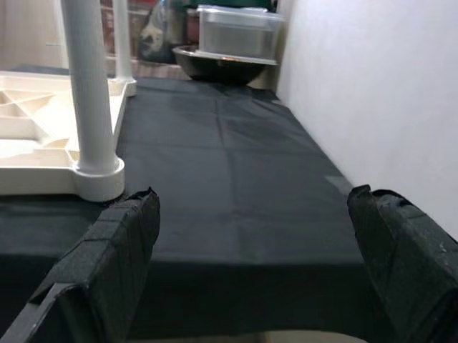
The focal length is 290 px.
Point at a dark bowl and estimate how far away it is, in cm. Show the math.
Position in the image: (242, 75)
Opposite edges: (176, 58), (254, 78)
Span in the image = √((254 − 176)² + (78 − 58)²) = 81 px
True span ≈ 29.4 cm
Depth = focal length × true span ÷ span in the image = 290 × 29.4 ÷ 81 = 105.3 cm
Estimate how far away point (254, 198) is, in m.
0.39
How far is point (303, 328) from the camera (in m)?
0.27
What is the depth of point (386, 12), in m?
0.45
